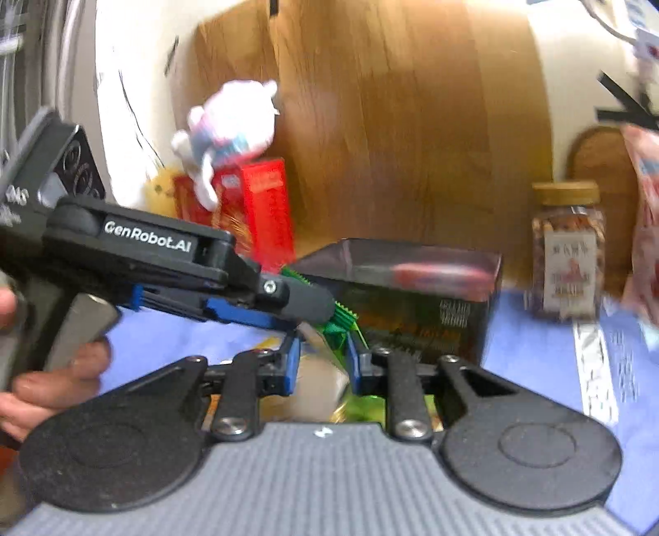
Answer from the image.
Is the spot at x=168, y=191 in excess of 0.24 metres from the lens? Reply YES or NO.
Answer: YES
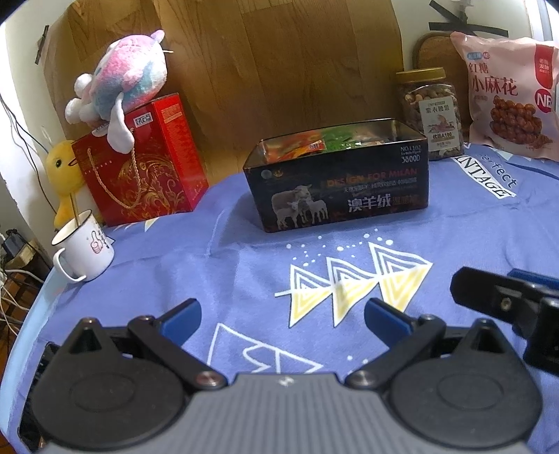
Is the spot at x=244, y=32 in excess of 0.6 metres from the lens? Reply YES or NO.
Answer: NO
